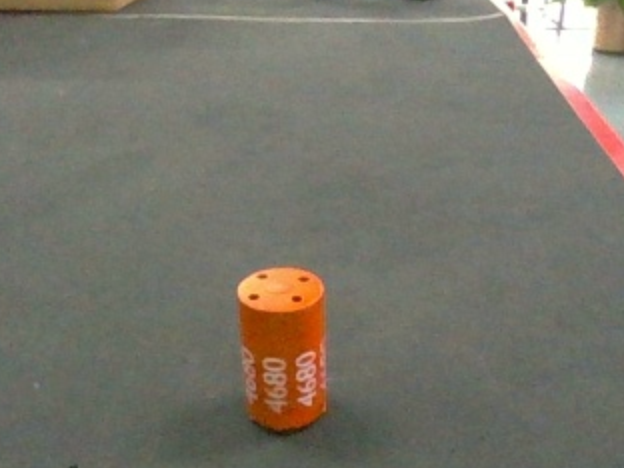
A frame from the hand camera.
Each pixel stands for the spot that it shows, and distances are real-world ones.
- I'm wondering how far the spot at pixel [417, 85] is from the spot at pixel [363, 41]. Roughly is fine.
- 270 mm or so.
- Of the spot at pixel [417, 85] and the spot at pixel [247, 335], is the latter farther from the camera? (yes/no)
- no
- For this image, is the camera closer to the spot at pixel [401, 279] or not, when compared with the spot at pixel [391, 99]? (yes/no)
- yes
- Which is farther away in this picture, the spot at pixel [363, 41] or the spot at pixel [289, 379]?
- The spot at pixel [363, 41] is the farther one.
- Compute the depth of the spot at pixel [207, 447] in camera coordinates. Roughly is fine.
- Roughly 417 mm.
